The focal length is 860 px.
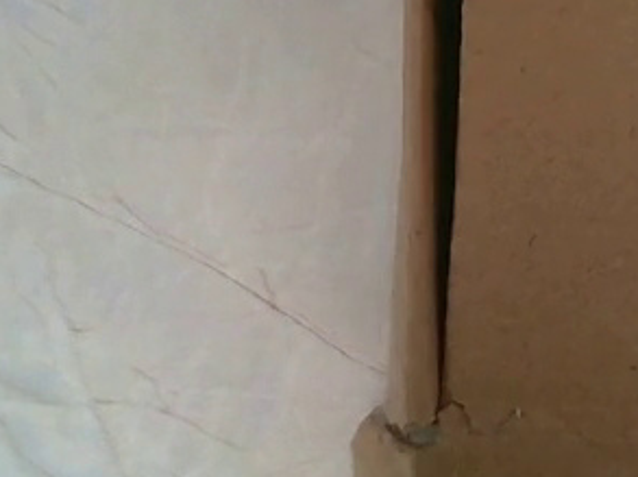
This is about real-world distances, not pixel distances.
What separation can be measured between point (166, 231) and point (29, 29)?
5.1 cm

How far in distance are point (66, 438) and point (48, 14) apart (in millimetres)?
86

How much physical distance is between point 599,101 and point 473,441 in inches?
2.00

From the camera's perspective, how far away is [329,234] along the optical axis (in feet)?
0.566

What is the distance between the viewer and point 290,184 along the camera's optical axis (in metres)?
0.174

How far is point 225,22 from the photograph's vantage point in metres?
0.179

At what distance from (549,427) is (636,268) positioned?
2.5cm

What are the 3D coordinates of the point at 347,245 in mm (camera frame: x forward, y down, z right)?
(172, 1, 6)

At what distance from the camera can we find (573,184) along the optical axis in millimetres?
117

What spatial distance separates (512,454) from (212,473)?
0.075 m

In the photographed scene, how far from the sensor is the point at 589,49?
0.386 feet

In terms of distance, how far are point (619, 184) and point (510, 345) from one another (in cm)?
2.7

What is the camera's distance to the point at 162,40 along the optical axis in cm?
18.0

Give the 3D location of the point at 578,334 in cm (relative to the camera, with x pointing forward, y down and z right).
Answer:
(11.6, 1.3, 3.6)

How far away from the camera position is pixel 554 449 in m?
0.115

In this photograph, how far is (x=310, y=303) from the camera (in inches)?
6.76

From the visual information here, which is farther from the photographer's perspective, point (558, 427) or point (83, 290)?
point (83, 290)

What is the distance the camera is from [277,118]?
0.577 ft

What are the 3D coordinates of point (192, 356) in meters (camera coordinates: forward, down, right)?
(0.174, 0.023, -0.024)

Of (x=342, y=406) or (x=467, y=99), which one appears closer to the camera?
(x=467, y=99)
